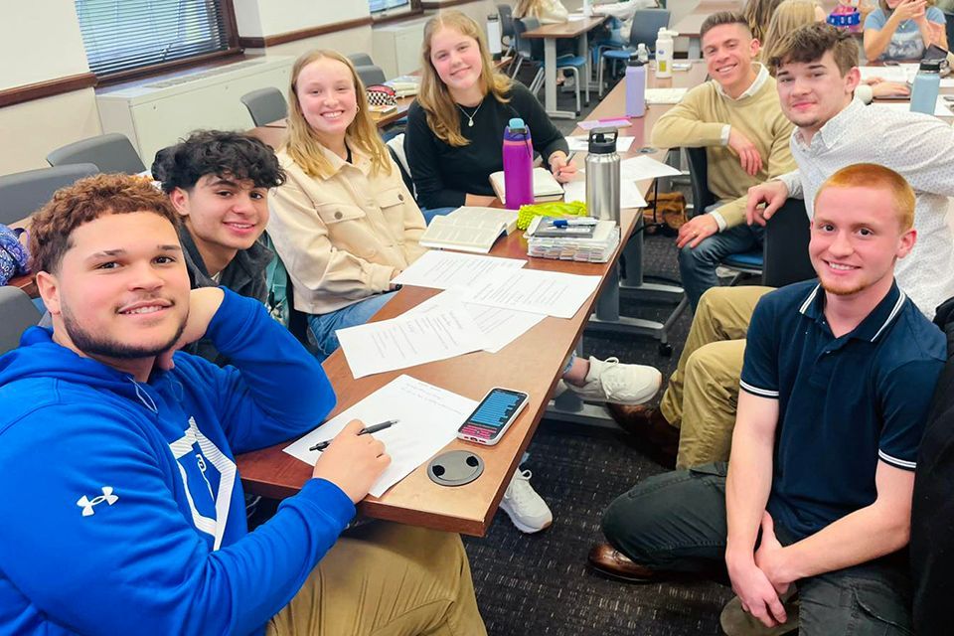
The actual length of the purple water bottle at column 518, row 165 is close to 0.23 m.
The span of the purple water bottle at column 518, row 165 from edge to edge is 0.07 m.
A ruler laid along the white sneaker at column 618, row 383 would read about 0.25 m.
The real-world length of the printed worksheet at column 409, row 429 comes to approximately 0.35 m.
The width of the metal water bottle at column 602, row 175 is 0.08 m.
